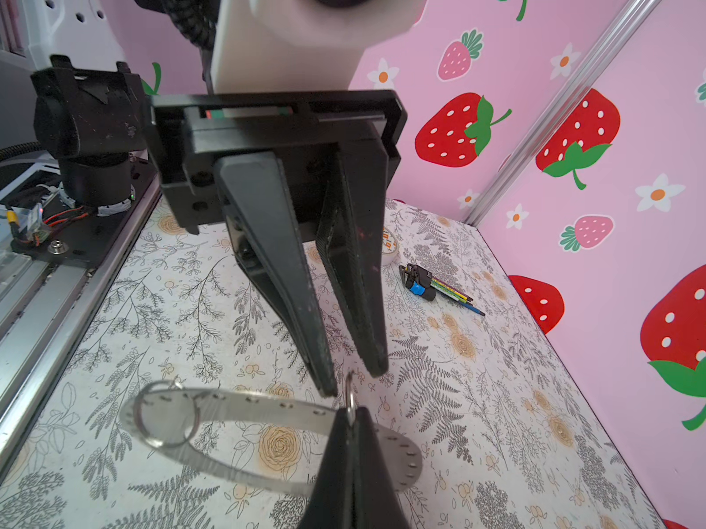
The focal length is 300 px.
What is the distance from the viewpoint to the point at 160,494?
22.3cm

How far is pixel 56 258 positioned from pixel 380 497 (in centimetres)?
38.3

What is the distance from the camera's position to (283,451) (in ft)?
0.902

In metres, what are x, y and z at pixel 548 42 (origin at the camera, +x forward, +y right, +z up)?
(0.598, 0.400, 0.426)

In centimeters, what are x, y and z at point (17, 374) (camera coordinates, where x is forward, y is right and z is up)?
(23.3, -26.0, -8.0)

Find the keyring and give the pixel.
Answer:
(256, 406)

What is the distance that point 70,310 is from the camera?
11.04 inches

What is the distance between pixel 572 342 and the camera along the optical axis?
0.581 m

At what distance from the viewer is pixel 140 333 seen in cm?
28.9

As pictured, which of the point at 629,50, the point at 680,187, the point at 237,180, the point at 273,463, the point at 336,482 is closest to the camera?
the point at 336,482

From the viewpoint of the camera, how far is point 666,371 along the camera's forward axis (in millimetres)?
458

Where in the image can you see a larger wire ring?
(169, 421)

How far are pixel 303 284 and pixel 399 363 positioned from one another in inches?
13.00

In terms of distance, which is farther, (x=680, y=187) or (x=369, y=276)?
(x=680, y=187)

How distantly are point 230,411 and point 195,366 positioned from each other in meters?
0.055

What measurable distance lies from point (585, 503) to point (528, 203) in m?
0.563

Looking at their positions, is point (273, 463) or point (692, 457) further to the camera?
point (692, 457)

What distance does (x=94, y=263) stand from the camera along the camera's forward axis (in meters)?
0.308

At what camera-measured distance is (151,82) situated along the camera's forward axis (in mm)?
551
